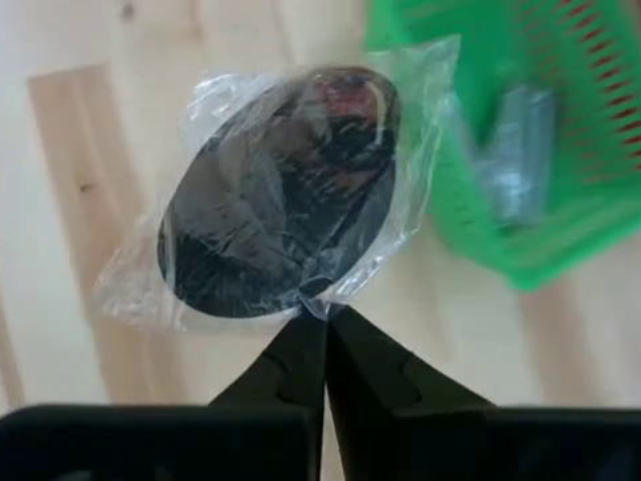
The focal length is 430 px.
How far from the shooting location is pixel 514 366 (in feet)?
0.82

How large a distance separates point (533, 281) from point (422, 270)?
61mm

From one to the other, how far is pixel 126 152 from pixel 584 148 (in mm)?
247

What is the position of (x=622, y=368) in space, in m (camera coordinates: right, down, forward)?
(0.175, 0.074, 0.266)

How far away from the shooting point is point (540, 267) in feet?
0.64

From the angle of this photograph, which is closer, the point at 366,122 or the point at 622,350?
the point at 366,122

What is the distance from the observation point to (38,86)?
0.20 metres

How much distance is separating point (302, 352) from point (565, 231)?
0.19m

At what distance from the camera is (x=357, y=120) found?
0.360 ft

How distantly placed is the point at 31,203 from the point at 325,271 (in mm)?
169

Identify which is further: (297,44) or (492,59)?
(492,59)

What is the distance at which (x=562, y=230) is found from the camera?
225mm

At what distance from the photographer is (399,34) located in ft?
0.60

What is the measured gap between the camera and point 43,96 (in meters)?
0.20

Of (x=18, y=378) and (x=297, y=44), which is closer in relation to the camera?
(x=18, y=378)

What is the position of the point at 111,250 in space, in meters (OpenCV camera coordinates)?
(-0.102, 0.005, 0.203)

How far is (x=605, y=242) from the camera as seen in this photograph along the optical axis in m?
0.20

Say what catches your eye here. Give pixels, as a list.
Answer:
- clear bag (282,194)
